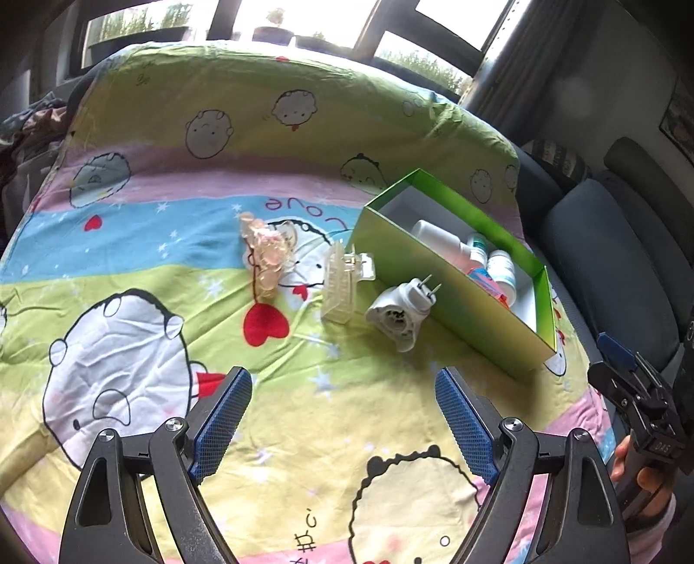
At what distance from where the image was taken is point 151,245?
222mm

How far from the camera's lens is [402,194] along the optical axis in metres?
0.393

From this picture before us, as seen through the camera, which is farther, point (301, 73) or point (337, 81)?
point (337, 81)

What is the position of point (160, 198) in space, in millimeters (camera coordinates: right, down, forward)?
(-232, -123, 262)

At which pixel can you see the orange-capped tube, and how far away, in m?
(488, 280), 0.293 m

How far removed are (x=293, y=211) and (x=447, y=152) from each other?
0.388 meters

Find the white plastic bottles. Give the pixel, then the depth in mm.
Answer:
(438, 243), 331 mm

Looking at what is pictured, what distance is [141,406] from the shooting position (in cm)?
14.3

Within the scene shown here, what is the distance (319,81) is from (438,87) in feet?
3.701

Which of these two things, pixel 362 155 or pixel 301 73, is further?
pixel 362 155

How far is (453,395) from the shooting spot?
0.094 meters

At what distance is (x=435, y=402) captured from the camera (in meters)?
0.229

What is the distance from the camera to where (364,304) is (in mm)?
273

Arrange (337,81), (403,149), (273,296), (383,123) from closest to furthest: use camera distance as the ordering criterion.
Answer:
(273,296), (337,81), (383,123), (403,149)

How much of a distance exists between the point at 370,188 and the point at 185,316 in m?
0.361

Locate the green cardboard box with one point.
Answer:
(451, 278)

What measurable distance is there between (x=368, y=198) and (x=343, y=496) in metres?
0.398

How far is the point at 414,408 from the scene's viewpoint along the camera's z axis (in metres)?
0.219

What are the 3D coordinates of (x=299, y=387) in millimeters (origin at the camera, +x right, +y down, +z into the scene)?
(-35, 71, 200)

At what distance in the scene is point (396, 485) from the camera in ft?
0.560
